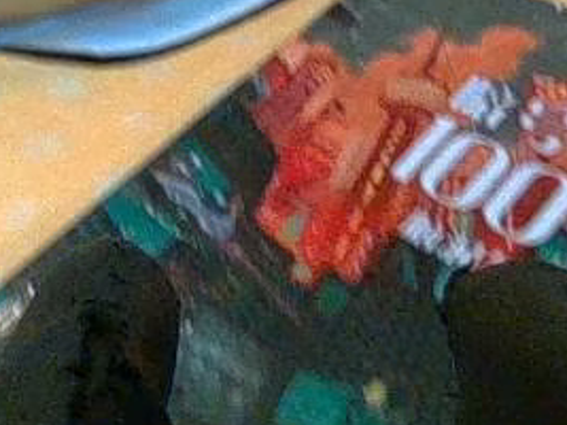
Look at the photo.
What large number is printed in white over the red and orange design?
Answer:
100
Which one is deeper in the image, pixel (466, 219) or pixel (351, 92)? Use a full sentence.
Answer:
Between pixel (351, 92) and pixel (466, 219), the greater distance from the camera belongs to pixel (351, 92).
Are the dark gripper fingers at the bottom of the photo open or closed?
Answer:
Open
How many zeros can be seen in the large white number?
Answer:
There are two zeros.
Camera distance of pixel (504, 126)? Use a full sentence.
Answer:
As far as I can tell, pixel (504, 126) is 0.229 metres from the camera.
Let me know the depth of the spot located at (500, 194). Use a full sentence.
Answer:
In camera coordinates, the spot located at (500, 194) has a depth of 0.215 metres.
